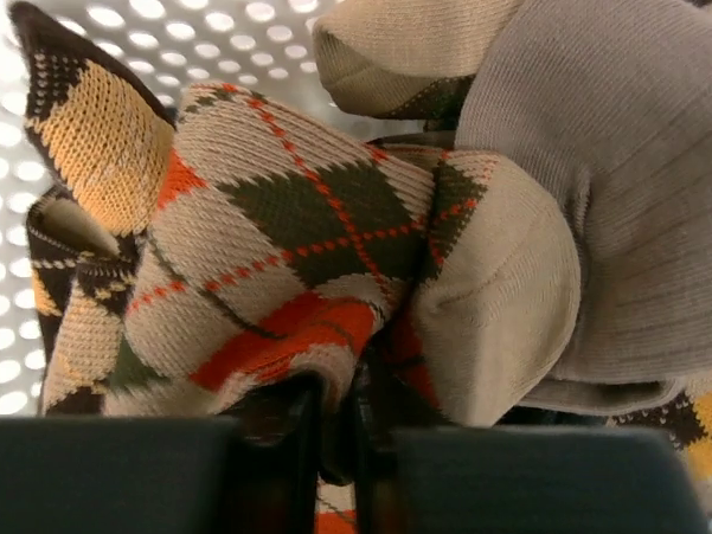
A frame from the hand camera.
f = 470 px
### What's the camera's distance to pixel (534, 31)? I need it in mm. Roughly is fine. Spell it out.
Ninety-eight millimetres

### distance from camera to pixel (100, 113)? I need it in mm. Roughly is fine. Spell it out.
One hundred eight millimetres

### Pixel (308, 321) — depth? I need it in mm. Roughly is fine. Spell it out.
One hundred one millimetres

